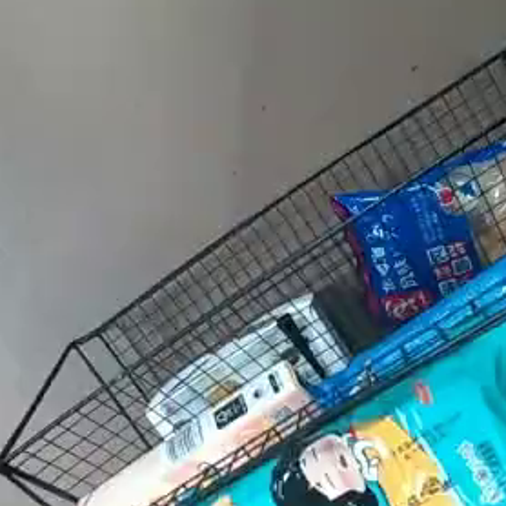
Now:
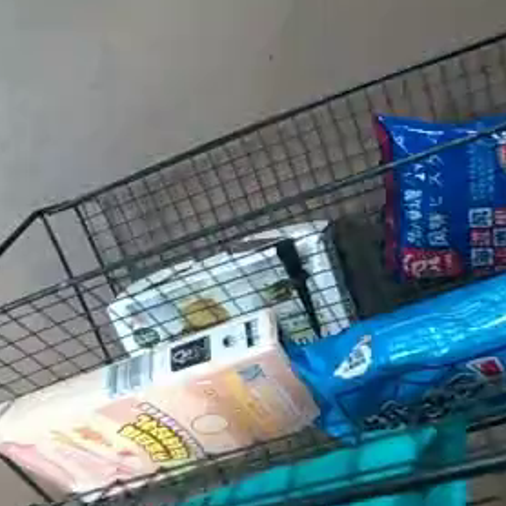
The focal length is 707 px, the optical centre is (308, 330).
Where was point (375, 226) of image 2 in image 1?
[356, 288]
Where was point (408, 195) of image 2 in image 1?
[374, 252]
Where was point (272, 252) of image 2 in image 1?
[273, 328]
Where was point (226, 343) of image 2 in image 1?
[257, 395]
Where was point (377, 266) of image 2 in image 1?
[365, 320]
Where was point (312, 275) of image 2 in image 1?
[312, 340]
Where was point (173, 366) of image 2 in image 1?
[218, 425]
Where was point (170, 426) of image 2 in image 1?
hidden
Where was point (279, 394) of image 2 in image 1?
hidden
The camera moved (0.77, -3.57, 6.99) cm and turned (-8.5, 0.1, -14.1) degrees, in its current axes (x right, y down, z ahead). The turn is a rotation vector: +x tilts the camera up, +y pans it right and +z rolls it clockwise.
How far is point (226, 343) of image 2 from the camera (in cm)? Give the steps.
Same point in image 1: (257, 395)
Lens distortion: small
With the camera's turn undone = (257, 395) rotated by (8.5, -0.1, 14.1) degrees = (254, 276)
Disparity in y = 276 - 343 = -67 px
Pixels from centre = 276 - 330 = -54 px
Depth = (focal length * move down - pixels from centre * move ahead) / disparity = (707 * (-3.57) - (-54) * 6.99) / (-67) = (-2523.99 - (-377.46)) / (-67) = -2146.53 / (-67) = 32.0 cm
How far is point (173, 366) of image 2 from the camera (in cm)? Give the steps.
Same point in image 1: (218, 425)
Lens distortion: small
With the camera's turn undone = (218, 425) rotated by (8.5, -0.1, 14.1) degrees = (210, 296)
Disparity in y = 296 - 366 = -70 px
Pixels from centre = 296 - 330 = -34 px
Depth = (focal length * move down - pixels from centre * move ahead) / disparity = (707 * (-3.57) - (-34) * 6.99) / (-70) = (-2523.99 - (-237.66)) / (-70) = -2286.33 / (-70) = 32.7 cm
